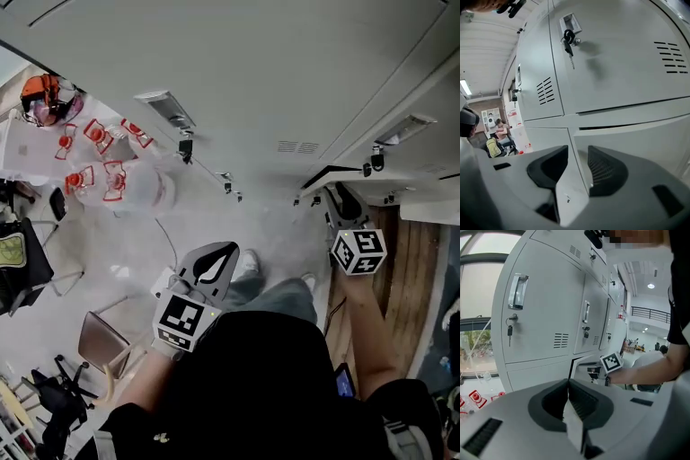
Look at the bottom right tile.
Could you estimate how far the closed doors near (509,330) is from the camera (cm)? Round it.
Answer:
13
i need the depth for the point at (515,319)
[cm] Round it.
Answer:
15
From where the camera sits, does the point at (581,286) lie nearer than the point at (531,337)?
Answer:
No
